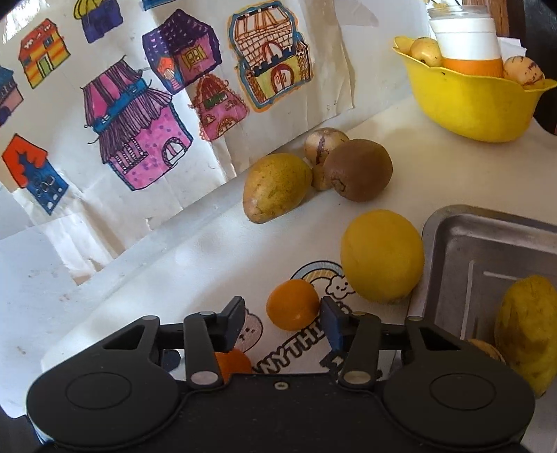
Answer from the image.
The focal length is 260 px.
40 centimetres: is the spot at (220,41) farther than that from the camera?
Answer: nope
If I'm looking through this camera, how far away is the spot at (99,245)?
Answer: about 19.7 centimetres
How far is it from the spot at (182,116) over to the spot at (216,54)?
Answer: about 6.1 centimetres
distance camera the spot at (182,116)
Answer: about 19.0 centimetres
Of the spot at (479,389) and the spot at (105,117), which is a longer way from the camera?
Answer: the spot at (105,117)
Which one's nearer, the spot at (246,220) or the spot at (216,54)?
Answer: the spot at (216,54)
